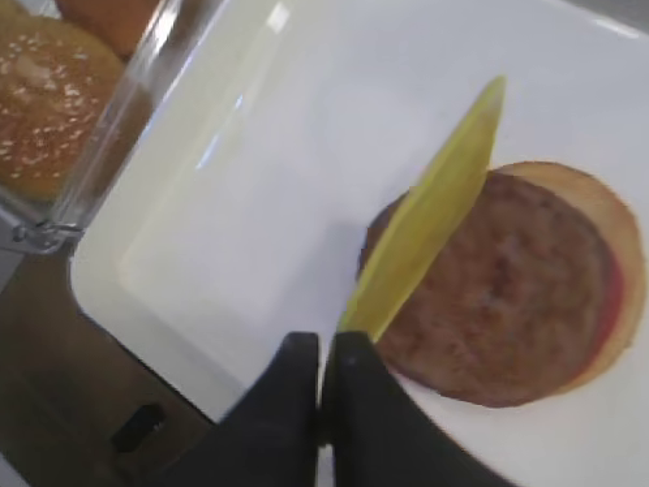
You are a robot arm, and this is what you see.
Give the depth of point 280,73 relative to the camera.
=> 32.4 centimetres.
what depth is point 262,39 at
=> 33.0 centimetres.
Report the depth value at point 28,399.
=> 121.8 centimetres.
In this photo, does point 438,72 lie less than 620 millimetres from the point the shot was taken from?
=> Yes.
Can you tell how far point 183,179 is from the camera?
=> 33.3 centimetres.
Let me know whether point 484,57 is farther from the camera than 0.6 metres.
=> No.
